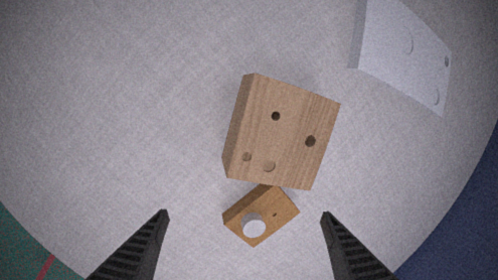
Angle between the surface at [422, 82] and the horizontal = 0 degrees
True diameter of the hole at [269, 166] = 1.1 cm
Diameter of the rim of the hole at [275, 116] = 0.7 cm
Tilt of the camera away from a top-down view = 19 degrees
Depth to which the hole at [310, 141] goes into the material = 1.4 cm
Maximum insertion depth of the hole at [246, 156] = 0.3 cm
